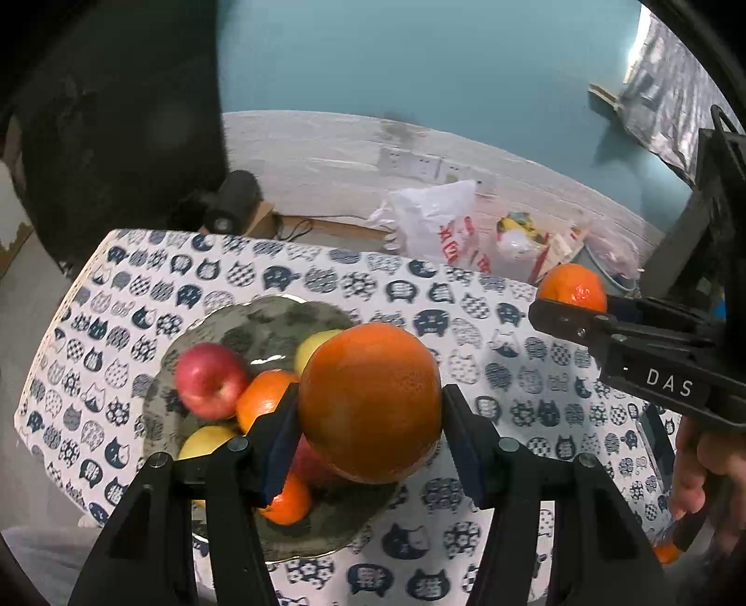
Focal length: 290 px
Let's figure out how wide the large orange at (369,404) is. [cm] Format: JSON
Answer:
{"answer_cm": 5.0}
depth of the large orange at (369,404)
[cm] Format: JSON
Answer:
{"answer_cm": 8.4}
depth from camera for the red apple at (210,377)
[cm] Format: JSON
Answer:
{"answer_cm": 21.4}
